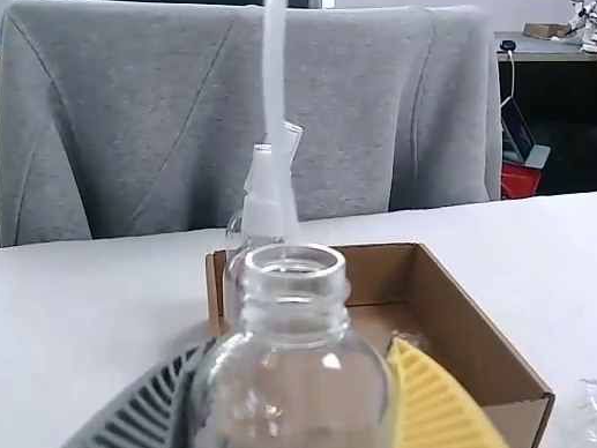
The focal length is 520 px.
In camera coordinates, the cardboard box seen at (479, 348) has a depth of 28 centimetres.
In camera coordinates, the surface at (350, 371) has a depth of 10 centimetres.
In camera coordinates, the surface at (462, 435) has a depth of 9 centimetres.
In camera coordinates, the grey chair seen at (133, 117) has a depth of 46 centimetres.
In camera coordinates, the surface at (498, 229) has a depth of 50 centimetres.
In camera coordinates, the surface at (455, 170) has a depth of 58 centimetres.
